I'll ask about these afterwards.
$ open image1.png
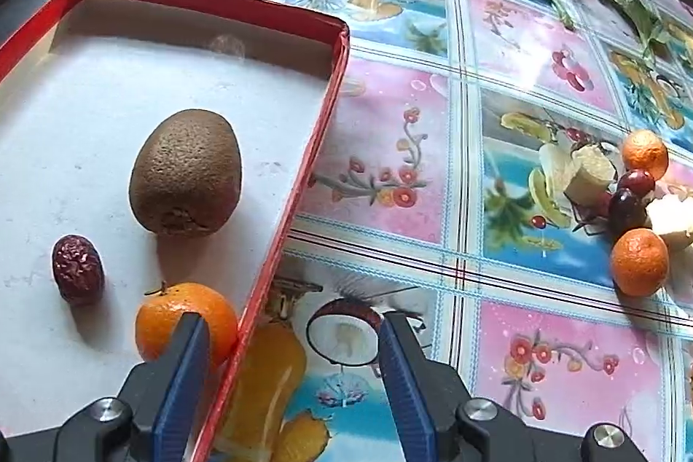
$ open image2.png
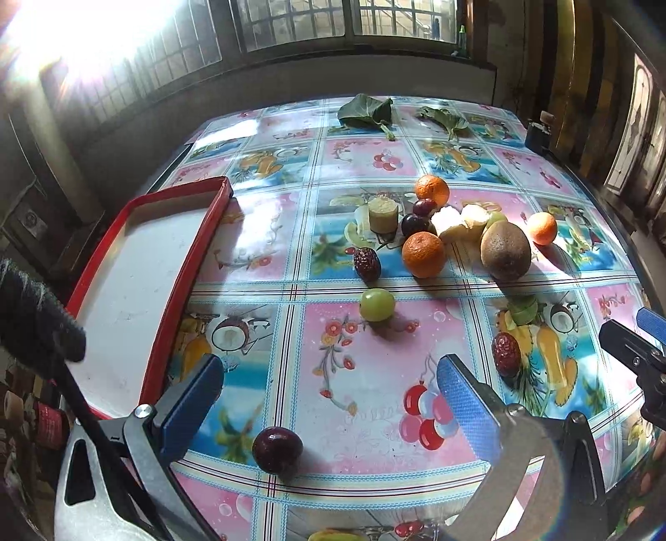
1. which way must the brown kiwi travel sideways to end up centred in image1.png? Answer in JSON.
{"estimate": "right"}
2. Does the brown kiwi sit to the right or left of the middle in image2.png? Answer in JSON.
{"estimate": "right"}
